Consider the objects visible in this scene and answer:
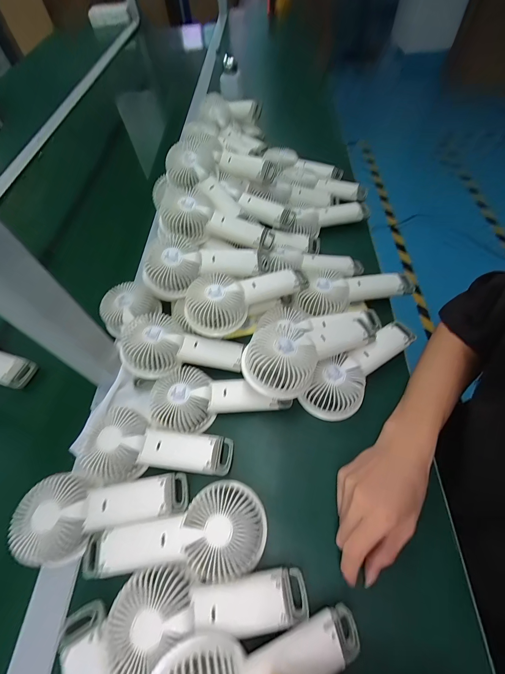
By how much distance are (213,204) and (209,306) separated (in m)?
0.185

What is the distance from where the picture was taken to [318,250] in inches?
20.17

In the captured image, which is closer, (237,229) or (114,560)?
(114,560)

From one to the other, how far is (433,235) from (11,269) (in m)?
1.698

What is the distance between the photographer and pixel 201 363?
0.398 meters

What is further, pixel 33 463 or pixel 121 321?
pixel 33 463

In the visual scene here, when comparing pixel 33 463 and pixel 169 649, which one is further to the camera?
pixel 33 463

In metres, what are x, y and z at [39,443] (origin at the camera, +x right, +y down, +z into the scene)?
(-0.560, 0.279, 0.753)

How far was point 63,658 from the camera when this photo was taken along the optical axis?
0.832 ft

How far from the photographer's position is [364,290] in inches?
17.22

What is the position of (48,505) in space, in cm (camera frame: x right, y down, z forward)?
(-21.7, 17.9, 30.4)

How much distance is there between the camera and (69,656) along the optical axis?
0.828 ft

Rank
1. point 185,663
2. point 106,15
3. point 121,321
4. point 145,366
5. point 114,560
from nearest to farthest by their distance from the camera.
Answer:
point 185,663
point 114,560
point 145,366
point 121,321
point 106,15

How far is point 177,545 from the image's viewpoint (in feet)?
0.926

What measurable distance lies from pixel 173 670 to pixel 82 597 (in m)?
0.120

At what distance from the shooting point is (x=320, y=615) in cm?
25.9

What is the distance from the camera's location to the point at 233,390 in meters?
0.367

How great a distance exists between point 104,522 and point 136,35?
2.095 m

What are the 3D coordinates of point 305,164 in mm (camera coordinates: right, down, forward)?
(116, -375, 622)

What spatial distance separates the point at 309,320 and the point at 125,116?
206.3cm

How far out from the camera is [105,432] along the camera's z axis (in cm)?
33.3

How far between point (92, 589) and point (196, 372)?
0.795ft

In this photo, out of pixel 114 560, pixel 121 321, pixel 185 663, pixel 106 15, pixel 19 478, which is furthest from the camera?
pixel 106 15
